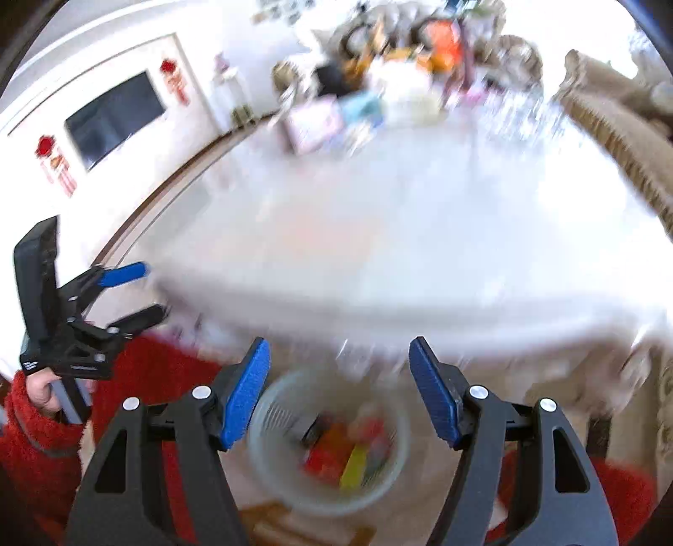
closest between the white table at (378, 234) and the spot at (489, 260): the spot at (489, 260)
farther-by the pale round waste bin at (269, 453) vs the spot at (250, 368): 24.8 centimeters
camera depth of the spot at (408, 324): 13.9 centimeters
